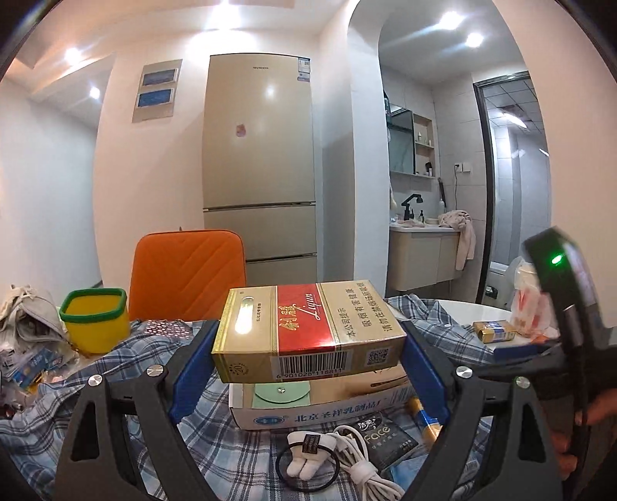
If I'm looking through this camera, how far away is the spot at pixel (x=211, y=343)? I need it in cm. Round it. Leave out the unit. 9
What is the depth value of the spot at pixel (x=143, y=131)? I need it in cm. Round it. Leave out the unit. 114
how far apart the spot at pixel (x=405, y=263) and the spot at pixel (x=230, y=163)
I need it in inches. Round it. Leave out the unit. 46
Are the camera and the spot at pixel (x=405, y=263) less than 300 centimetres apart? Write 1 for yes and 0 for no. 1
